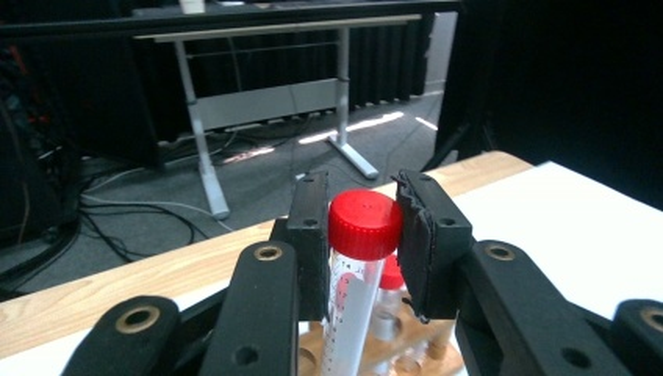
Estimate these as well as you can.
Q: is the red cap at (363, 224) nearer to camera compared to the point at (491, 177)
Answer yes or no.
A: Yes.
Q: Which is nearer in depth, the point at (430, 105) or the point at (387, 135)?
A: point at (387, 135)
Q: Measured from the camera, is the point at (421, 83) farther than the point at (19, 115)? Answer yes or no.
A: Yes.
